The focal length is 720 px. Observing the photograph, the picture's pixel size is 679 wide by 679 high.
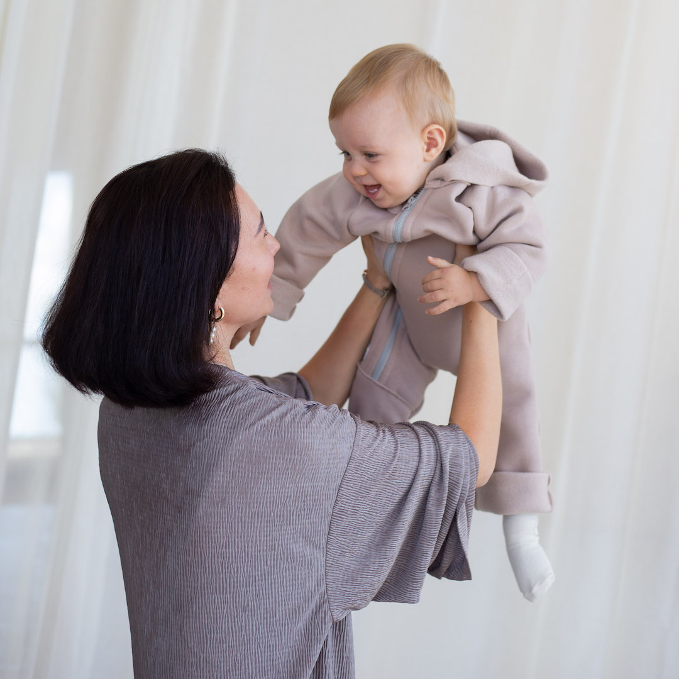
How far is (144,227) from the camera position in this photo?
91 cm

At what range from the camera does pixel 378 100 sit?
3.92ft

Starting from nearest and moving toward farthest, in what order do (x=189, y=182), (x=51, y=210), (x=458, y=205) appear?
(x=189, y=182), (x=458, y=205), (x=51, y=210)

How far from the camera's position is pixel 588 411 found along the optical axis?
208 centimetres

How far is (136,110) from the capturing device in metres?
1.81

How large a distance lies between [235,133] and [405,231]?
90cm

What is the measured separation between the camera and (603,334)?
2047 mm

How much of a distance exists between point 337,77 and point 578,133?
0.70 m

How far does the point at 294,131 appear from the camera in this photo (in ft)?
6.45

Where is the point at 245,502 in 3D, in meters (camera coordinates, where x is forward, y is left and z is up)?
(0.92, 0.12, -0.21)

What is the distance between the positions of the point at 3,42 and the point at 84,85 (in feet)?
0.77

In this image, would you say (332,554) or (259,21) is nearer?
(332,554)

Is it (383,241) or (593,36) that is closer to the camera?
(383,241)

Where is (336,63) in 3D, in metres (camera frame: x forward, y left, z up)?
(1.95, 0.01, 0.75)

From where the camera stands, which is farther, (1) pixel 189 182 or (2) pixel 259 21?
(2) pixel 259 21

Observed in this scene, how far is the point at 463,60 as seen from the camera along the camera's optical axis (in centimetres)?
202

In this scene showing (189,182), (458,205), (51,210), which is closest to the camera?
(189,182)

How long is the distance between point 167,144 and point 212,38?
0.30m

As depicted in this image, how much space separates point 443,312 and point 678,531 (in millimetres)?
1221

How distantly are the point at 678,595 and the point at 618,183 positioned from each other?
1175mm

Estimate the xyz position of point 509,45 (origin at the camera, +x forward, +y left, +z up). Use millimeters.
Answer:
(2023, -478, 826)

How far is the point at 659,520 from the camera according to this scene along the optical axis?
6.65ft

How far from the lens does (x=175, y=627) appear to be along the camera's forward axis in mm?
961
